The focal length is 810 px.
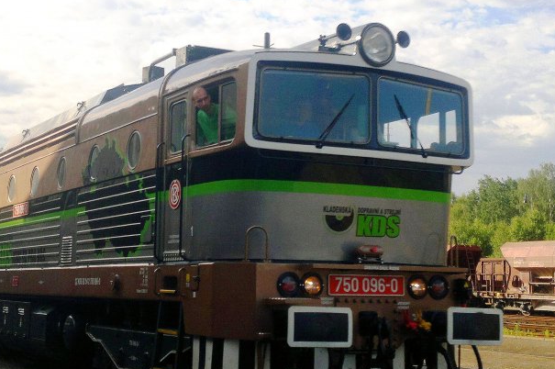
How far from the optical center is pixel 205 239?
305 inches

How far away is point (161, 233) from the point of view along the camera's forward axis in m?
8.43

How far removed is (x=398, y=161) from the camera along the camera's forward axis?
8083 millimetres

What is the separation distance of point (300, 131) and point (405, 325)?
204cm

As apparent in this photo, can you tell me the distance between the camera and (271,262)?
23.5ft

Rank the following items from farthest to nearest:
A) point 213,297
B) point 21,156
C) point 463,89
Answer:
point 21,156 > point 463,89 > point 213,297

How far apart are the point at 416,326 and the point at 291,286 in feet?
4.32

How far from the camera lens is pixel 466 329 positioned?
7.84m

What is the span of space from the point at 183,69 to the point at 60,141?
3.55 meters

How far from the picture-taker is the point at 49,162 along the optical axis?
11.7 metres

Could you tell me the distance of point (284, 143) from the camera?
741 centimetres

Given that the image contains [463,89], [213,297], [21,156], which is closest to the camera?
[213,297]

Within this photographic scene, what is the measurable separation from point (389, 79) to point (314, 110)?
942 mm

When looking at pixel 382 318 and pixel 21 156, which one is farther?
pixel 21 156

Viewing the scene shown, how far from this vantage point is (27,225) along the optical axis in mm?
12234

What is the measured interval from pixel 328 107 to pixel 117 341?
3.83 meters

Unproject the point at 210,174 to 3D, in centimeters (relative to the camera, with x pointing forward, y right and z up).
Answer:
(773, -64, 9)

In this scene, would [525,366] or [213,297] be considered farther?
[525,366]

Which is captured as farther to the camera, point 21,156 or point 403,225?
point 21,156

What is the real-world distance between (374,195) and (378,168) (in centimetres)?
26

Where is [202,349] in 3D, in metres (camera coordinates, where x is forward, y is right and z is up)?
(7.68, -0.71, -1.57)

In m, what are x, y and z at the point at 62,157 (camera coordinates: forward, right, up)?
(11.22, -3.02, 0.38)

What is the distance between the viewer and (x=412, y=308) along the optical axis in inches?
307
